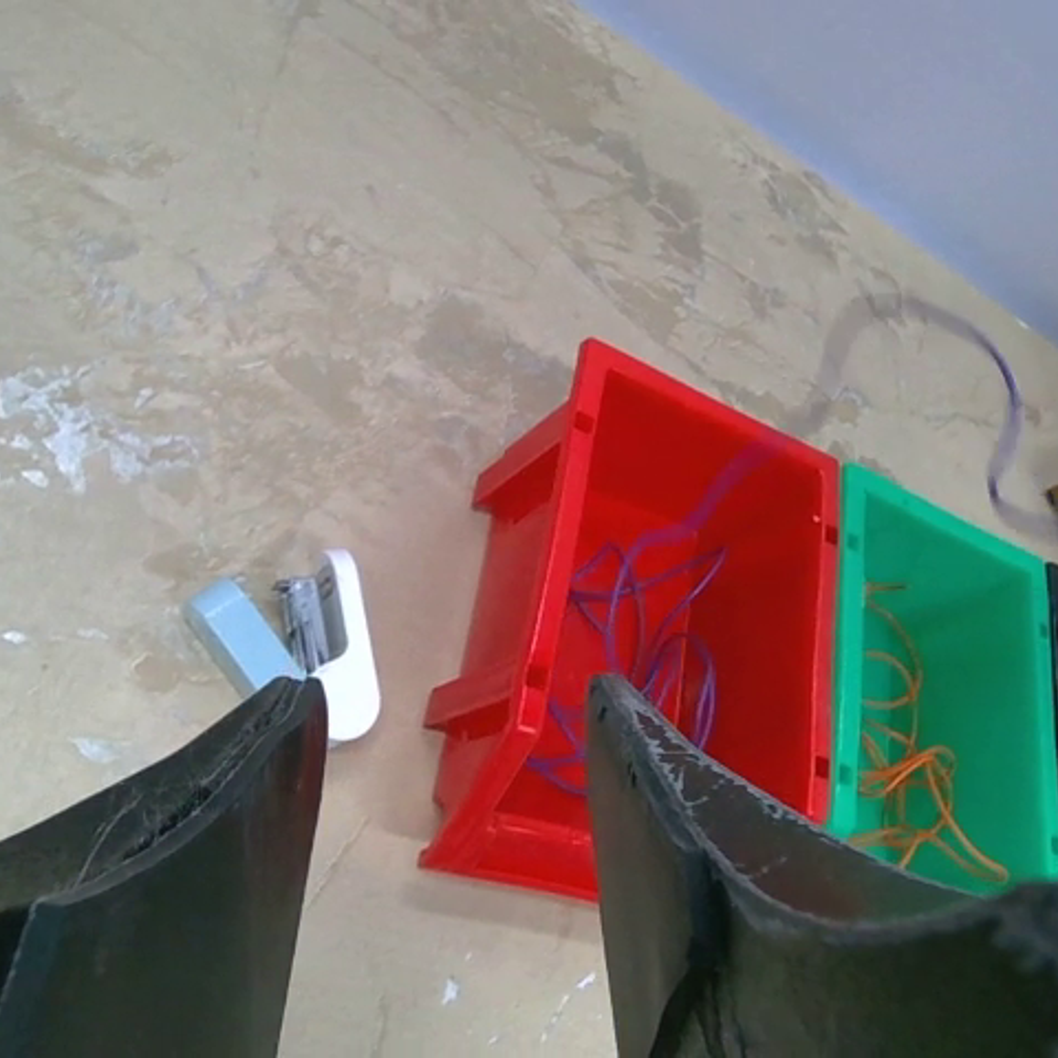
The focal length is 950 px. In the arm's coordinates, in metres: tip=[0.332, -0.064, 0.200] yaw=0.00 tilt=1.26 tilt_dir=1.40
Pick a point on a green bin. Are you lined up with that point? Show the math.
Green bin: at (970, 607)
Spot straight below the gripper: (202, 810)
Error right in the image ≈ 0.323 m
Error up in the image ≈ 0.101 m
Image right, in the arm's axes = (cos(yaw), sin(yaw)) = (cos(0.00), sin(0.00)) = (1.000, 0.000)
Image up, in the arm's axes = (-sin(yaw), cos(yaw)) = (0.000, 1.000)
Move = error right × image right + error up × image up = 0.323 × (1.000, 0.000) + 0.101 × (0.000, 1.000) = (0.323, 0.101) m
Goal = tip + move = (0.332, -0.064) + (0.323, 0.101) = (0.655, 0.037) m
Length of the move = √(0.323² + 0.101²) = 0.338 m
Lined up (within 0.02 m)? 0.338 ≥ 0.02, so no
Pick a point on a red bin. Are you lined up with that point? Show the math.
Red bin: at (646, 452)
Spot straight below the gripper: (202, 810)
Error right in the image ≈ 0.146 m
Error up in the image ≈ 0.140 m
Image right, in the arm's axes = (cos(yaw), sin(yaw)) = (cos(0.00), sin(0.00)) = (1.000, 0.000)
Image up, in the arm's axes = (-sin(yaw), cos(yaw)) = (0.000, 1.000)
Move = error right × image right + error up × image up = 0.146 × (1.000, 0.000) + 0.140 × (0.000, 1.000) = (0.146, 0.140) m
Goal = tip + move = (0.332, -0.064) + (0.146, 0.140) = (0.478, 0.076) m
Length of the move = √(0.146² + 0.140²) = 0.202 m
Lined up (within 0.02 m)? 0.202 ≥ 0.02, so no
